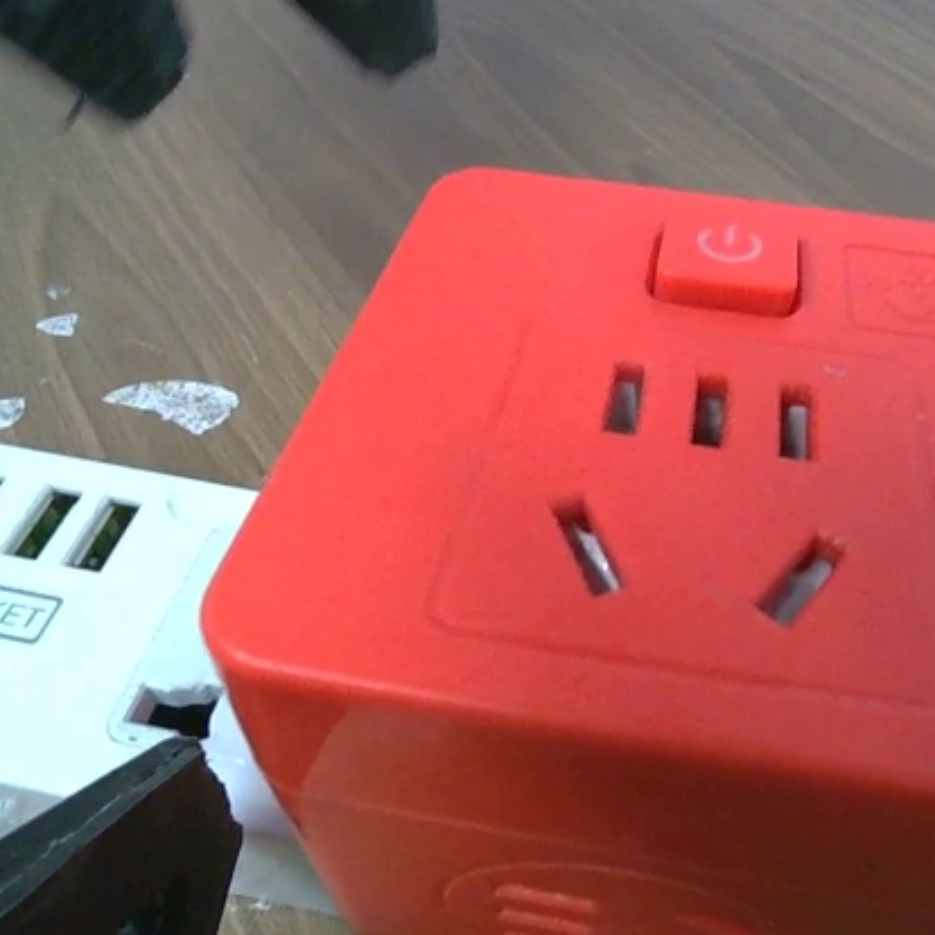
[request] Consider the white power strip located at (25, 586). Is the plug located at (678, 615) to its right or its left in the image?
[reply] Right
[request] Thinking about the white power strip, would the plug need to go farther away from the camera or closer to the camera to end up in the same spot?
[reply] Farther
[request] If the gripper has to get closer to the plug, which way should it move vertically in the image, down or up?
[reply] Up
